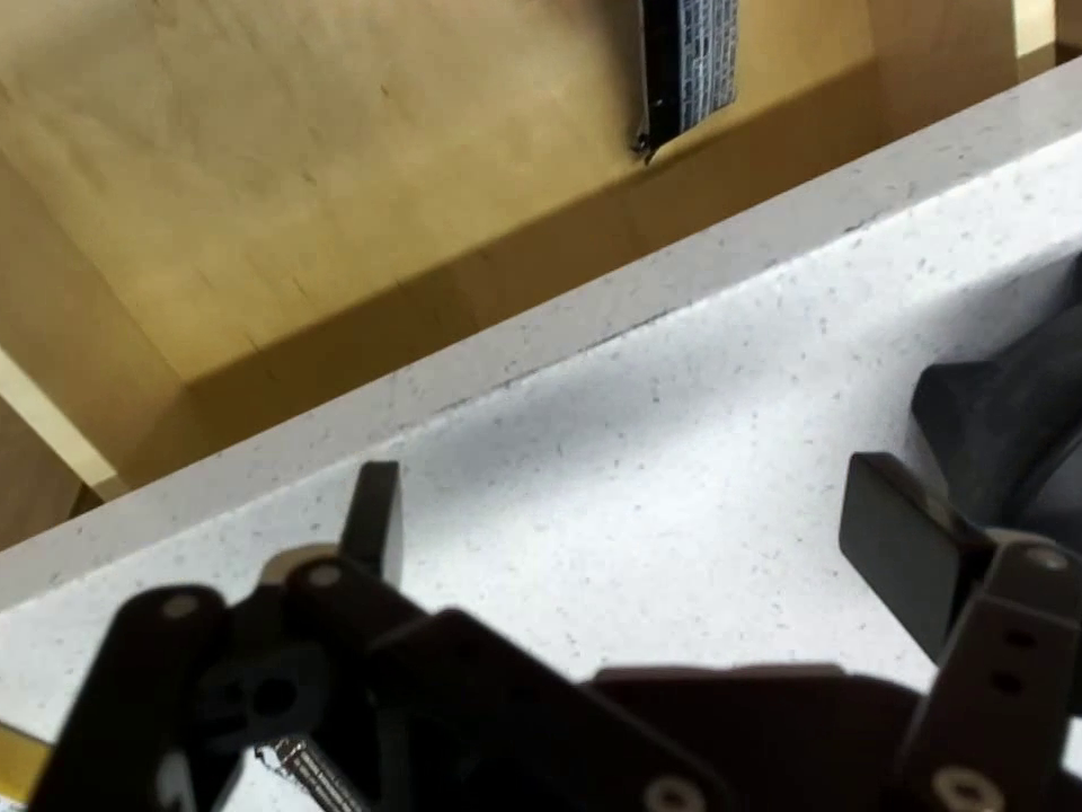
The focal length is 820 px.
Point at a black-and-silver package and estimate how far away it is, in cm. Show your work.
Pixel: (692, 69)
Opposite edges: (642, 79), (734, 81)
Span in the image = √((734 - 642)² + (81 - 79)²) = 92 px
Real span ≈ 3.7 cm
Distance from the camera = focal length × real span / span in the image = 820 × 3.7 / 92 = 33.0 cm
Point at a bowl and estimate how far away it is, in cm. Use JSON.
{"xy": [1081, 394], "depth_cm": 18.6}
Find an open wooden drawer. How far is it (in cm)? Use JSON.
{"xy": [281, 191], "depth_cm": 35.0}
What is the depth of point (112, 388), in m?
0.330
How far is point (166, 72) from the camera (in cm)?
31.9
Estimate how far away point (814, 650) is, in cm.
31.6
